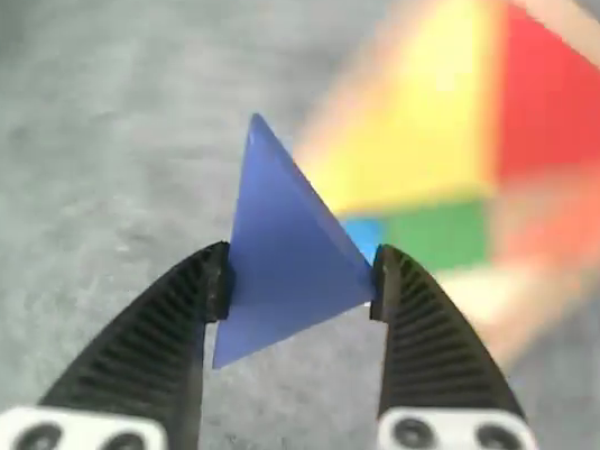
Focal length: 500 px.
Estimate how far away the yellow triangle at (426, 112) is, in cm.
16.9
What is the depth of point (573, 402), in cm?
22.1
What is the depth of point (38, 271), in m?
0.193
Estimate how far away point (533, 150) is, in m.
0.166
